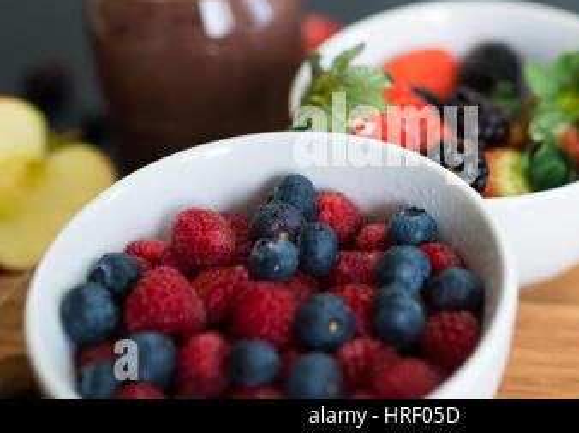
Question: How far back from the lens is the blackberry at column 490, row 67?
Answer: 0.448 metres

Question: I need to know: is the blueberry at column 398, row 317 nearer the camera than the strawberry at column 374, row 103 is?
Answer: Yes

Question: i need the depth for the raspberry at column 165, row 305
Answer: 0.320 metres

Question: please estimate depth for the mixed berry bowl at column 276, row 276
Answer: 0.331 metres

Question: For the small white bowl at column 250, row 187 and the spot at pixel column 387, row 319, whose distance to the camera is larger?
Answer: The small white bowl at column 250, row 187

Question: Let me check the distance from the raspberry at column 165, row 305 to the small white bowl at column 250, row 187.
Answer: 0.063 metres

Question: I want to know how far the blueberry at column 398, row 317 is from the mixed berry bowl at column 276, row 276.
Answer: 0.036 metres

Question: The spot at pixel column 113, row 274 is how far from the camera?
Answer: 0.333 metres

